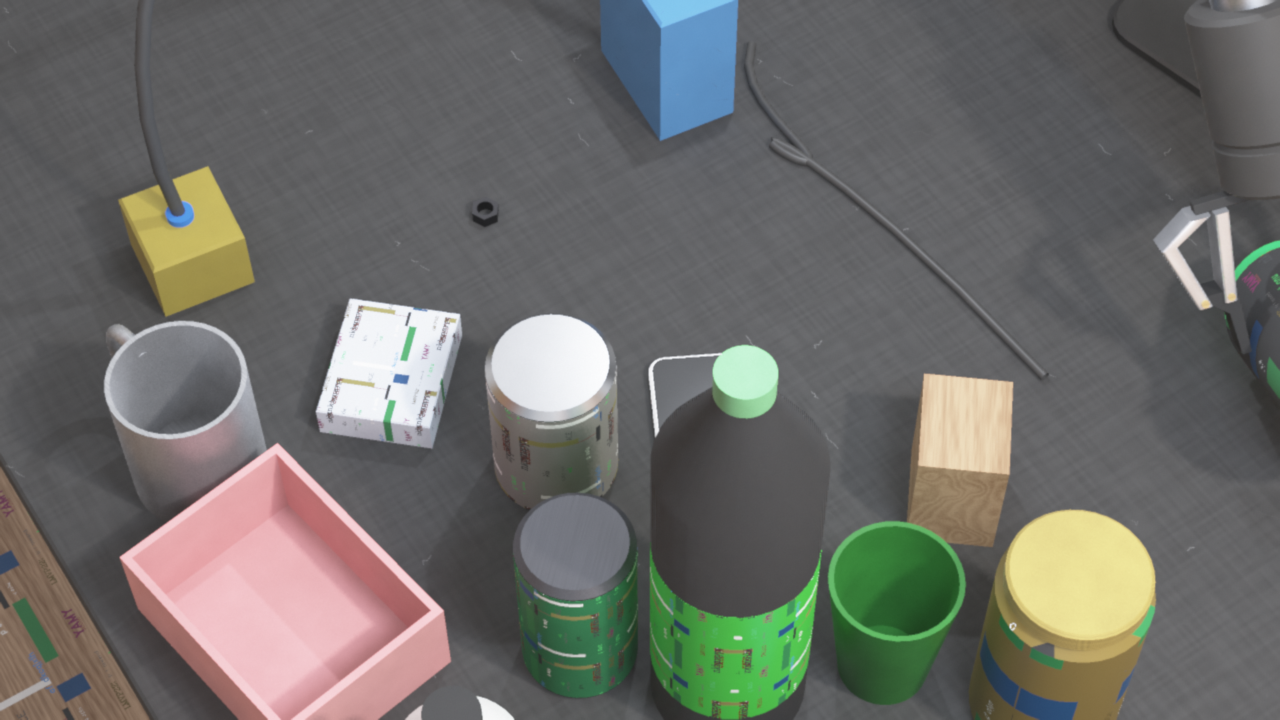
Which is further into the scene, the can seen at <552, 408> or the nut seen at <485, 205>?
the nut

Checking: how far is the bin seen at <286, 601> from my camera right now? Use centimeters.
141 cm

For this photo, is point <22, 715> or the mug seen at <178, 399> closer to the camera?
the mug seen at <178, 399>

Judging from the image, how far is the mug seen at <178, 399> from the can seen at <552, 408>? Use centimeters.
25 cm

